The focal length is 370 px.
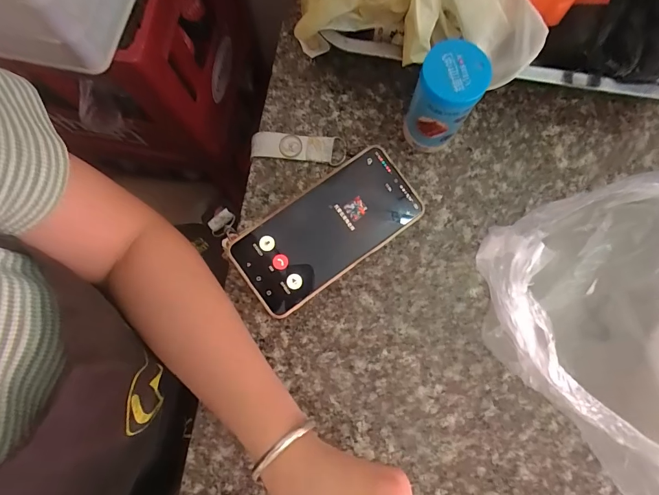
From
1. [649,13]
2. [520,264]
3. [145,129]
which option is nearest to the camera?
[520,264]

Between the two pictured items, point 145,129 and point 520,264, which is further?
point 145,129

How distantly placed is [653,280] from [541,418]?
6.64 inches

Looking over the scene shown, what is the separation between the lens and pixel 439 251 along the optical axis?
0.333 m

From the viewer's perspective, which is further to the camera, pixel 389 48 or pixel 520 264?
pixel 389 48

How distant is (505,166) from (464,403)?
216 millimetres

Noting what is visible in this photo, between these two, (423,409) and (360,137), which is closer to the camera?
(423,409)

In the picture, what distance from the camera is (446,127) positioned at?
0.303 m

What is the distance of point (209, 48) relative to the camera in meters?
0.519

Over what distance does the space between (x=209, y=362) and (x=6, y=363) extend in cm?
11.4

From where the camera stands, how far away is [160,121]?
0.484 m

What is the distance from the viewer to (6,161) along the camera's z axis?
0.655ft

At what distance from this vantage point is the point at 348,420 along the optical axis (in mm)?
311

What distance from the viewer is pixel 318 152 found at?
347 millimetres

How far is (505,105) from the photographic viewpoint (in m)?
0.357

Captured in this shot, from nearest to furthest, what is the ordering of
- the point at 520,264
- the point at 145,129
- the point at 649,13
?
the point at 520,264 → the point at 649,13 → the point at 145,129

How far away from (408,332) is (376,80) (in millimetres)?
243

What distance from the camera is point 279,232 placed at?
0.367 m

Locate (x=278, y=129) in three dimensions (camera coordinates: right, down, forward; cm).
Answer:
(-4.9, -11.4, 35.7)

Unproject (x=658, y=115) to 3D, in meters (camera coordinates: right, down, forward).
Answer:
(0.309, -0.124, 0.349)

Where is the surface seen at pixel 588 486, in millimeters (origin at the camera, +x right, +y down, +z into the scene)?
(208, 192, 298)

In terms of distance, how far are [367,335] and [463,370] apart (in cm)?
8.6

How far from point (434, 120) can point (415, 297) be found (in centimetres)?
14.8
